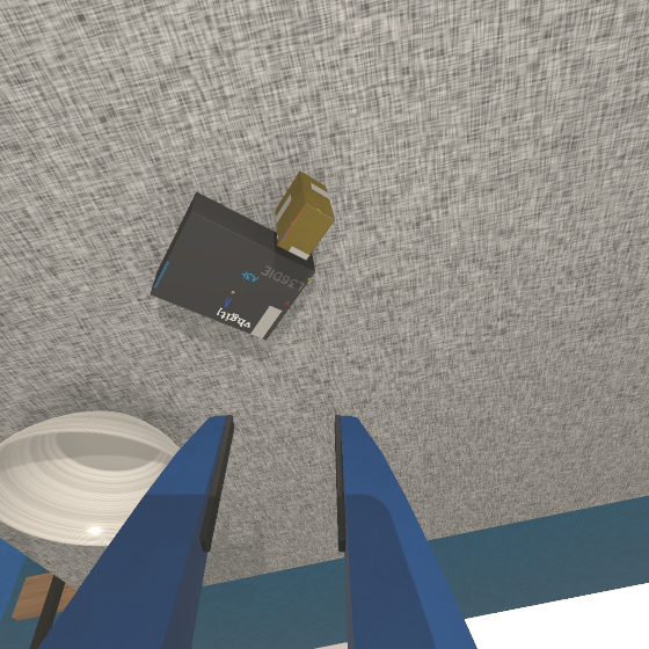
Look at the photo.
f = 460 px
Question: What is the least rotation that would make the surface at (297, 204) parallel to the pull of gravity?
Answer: 1 degree

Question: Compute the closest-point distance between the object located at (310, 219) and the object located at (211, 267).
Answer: 0.02 m

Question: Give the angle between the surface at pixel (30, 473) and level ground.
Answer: 47 degrees

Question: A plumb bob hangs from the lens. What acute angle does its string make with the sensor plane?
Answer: 50 degrees

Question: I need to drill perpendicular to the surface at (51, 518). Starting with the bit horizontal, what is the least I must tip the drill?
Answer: 30 degrees

